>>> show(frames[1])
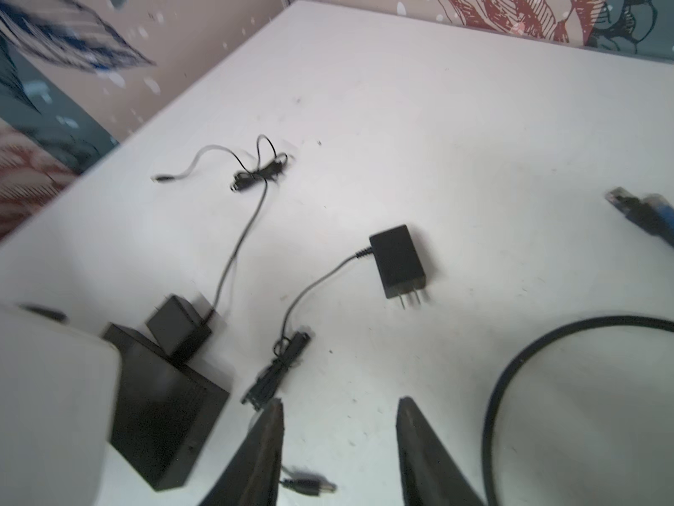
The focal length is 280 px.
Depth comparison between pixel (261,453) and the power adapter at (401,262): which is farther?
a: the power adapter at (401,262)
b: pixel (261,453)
a: the power adapter at (401,262)
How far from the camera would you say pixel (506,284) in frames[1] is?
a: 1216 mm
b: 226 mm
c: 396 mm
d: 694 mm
b: 226 mm
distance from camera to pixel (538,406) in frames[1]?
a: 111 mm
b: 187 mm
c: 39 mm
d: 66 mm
b: 187 mm
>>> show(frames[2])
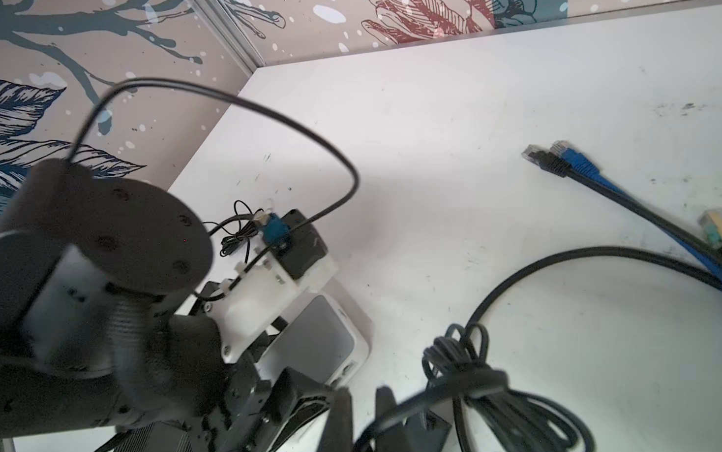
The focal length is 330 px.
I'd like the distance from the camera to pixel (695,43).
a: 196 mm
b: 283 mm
b: 283 mm
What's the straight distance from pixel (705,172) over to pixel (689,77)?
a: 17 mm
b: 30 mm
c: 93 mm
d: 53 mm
c: 93 mm
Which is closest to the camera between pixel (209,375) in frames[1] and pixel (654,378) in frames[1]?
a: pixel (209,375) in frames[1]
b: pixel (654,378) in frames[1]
b: pixel (654,378) in frames[1]
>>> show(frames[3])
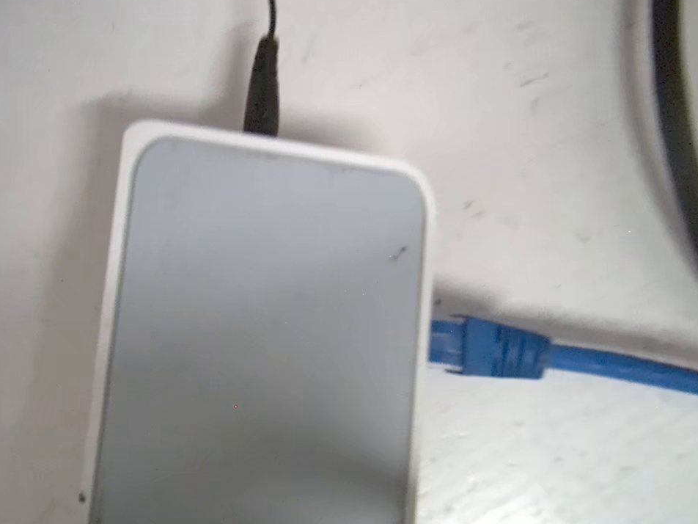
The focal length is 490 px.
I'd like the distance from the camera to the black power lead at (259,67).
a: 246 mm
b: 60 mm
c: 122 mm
c: 122 mm
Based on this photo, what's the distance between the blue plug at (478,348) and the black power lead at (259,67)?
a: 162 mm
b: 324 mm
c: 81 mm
c: 81 mm
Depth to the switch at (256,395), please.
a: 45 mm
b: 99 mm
b: 99 mm
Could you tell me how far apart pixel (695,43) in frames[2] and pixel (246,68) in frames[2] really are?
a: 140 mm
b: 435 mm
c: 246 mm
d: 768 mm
d: 768 mm
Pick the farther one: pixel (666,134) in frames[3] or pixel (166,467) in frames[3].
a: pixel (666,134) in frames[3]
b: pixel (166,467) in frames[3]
a: pixel (666,134) in frames[3]
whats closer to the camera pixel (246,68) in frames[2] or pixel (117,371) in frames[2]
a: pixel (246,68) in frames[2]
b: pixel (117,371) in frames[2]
b: pixel (117,371) in frames[2]
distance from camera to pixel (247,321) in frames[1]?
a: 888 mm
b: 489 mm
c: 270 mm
c: 270 mm
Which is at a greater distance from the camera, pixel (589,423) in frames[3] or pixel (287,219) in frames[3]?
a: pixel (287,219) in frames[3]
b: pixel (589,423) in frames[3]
b: pixel (589,423) in frames[3]
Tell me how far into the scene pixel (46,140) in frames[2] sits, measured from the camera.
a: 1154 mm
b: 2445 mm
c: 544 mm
c: 544 mm
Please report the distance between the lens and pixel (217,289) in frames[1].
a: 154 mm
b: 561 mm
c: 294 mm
c: 294 mm
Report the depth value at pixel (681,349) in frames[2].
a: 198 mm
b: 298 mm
a: 198 mm
